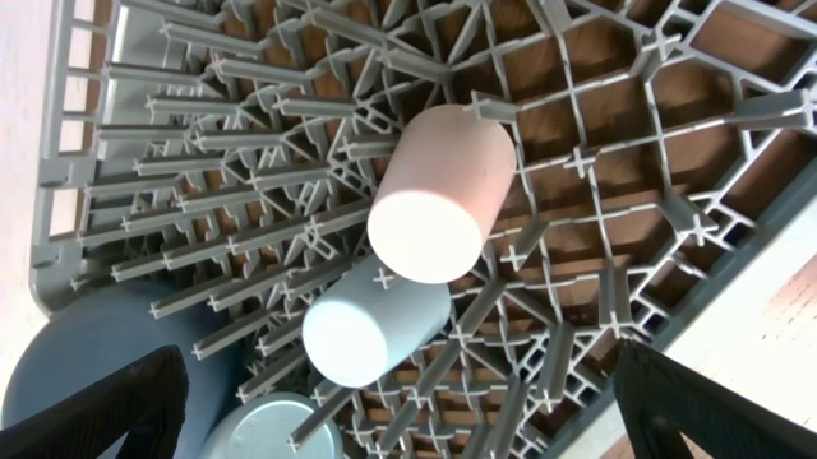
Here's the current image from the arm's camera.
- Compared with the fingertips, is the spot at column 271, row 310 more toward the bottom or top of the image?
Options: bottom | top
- top
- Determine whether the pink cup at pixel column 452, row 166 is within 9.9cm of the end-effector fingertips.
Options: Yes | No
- No
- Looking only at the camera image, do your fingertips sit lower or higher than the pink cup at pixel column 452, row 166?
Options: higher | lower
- lower
